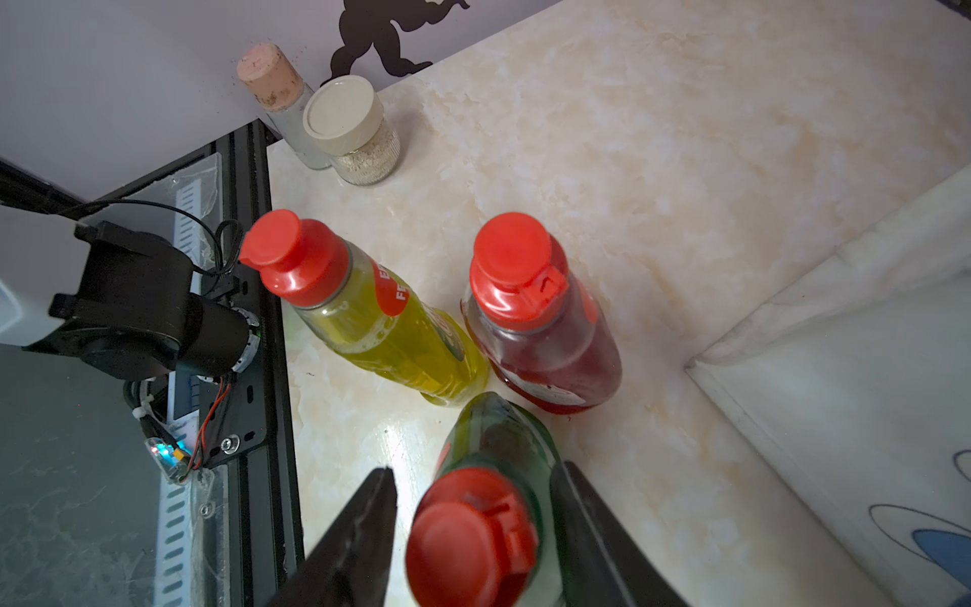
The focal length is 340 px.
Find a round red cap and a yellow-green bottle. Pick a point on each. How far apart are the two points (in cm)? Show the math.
Round red cap: pixel (517, 272), depth ≈ 8.7 cm
Yellow-green bottle: pixel (355, 304), depth ≈ 13.6 cm
Difference in the image plane ≈ 5.9 cm
Depth difference = 13.6 - 8.7 = 4.9 cm
Distance = √(difference in the image plane² + depth difference²) = √(5.9² + 4.9²) = 7.7 cm
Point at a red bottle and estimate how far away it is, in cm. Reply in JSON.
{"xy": [534, 317], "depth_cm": 9.7}
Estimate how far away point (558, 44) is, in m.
0.407
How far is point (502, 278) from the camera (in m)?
0.087
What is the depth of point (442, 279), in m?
0.327
